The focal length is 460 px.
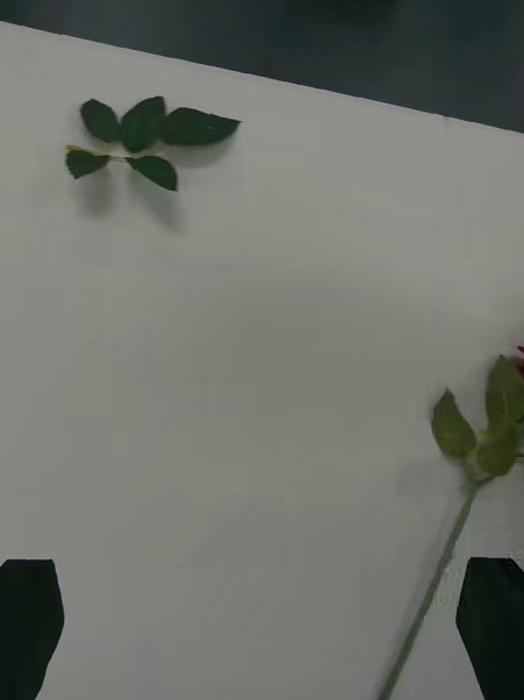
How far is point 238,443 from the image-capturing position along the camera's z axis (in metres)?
0.319

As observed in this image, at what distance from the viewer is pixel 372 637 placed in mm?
311

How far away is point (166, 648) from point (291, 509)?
11.3 centimetres

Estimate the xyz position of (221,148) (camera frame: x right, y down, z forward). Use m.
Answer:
(-0.034, -0.169, 0.378)

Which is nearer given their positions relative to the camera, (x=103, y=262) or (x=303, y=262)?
(x=103, y=262)

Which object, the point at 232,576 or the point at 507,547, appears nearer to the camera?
the point at 232,576

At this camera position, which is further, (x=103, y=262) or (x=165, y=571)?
(x=103, y=262)

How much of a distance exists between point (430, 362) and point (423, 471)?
9.0cm

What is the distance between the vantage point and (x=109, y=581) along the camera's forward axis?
0.276 m

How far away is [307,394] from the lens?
343 millimetres

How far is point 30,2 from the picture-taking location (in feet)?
3.944

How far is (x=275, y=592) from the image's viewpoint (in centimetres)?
30.1

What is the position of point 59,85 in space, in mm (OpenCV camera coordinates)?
(-158, -207, 351)

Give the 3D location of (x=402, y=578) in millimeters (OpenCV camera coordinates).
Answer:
(101, 165, 328)

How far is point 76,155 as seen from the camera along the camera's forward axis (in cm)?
31.3

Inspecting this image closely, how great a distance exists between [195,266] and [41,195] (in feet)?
0.395

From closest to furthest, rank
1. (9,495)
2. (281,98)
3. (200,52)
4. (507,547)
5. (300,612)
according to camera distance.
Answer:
(9,495)
(300,612)
(507,547)
(281,98)
(200,52)

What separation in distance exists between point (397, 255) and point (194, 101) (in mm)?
219

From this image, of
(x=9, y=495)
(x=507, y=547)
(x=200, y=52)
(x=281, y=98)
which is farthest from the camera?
(x=200, y=52)

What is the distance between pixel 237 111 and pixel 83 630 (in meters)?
0.403

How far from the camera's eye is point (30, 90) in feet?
1.126

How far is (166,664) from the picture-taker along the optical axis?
27.3cm

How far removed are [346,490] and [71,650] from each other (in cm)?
19.9
